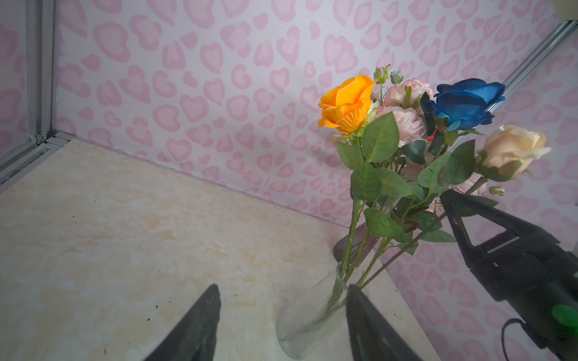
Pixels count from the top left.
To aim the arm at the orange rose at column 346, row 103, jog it seven centimetres right and six centimetres up.
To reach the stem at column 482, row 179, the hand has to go right.
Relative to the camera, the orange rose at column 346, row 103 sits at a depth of twenty-two centimetres.
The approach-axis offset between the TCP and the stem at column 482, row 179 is seventeen centimetres.
